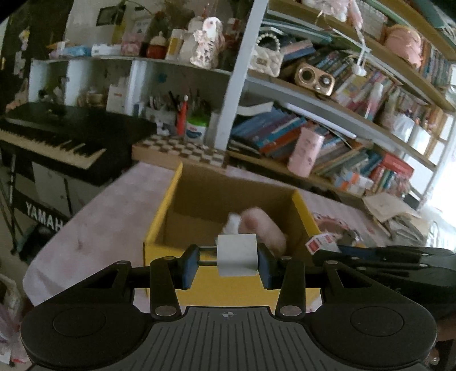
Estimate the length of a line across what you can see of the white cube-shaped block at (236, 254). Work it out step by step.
Physical size ≈ 2.8 cm
Edges: (236, 234), (237, 276)
Apparent size = sqrt((237 - 236)^2 + (276 - 234)^2) = 42 px
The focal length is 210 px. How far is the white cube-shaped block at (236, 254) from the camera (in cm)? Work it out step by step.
Depth = focal length * physical size / apparent size = 210 * 2.8 / 42 = 14.0 cm
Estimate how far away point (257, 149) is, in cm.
76.3
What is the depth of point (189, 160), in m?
0.569
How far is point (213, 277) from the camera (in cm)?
22.6
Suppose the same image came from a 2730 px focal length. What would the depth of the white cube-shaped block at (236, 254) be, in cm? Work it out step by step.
Depth = focal length * physical size / apparent size = 2730 * 2.8 / 42 = 182.0 cm
